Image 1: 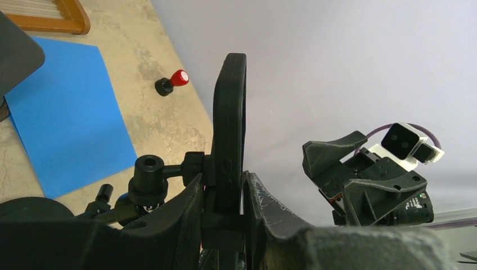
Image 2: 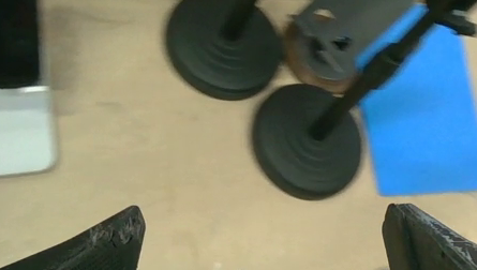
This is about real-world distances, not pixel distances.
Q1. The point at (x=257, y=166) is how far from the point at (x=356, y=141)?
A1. 3.9 in

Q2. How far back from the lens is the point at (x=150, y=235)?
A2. 14.0 in

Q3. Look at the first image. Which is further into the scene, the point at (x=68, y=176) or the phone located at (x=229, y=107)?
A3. The point at (x=68, y=176)

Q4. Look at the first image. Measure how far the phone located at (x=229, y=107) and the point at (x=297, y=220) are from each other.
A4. 1.9 in

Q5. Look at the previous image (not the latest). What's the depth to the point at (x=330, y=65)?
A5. 24.8 in

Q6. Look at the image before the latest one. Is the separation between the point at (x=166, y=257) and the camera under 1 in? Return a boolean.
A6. False

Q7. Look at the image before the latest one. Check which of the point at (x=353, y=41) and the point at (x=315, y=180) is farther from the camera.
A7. The point at (x=353, y=41)

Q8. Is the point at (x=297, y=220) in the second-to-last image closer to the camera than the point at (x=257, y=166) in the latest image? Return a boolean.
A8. True

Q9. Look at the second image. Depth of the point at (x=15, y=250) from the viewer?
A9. 12.9 in

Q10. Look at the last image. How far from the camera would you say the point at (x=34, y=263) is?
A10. 4.0 in

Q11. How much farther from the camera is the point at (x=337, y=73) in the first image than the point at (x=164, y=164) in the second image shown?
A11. 10.0 in

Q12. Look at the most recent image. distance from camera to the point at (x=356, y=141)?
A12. 16.8 in

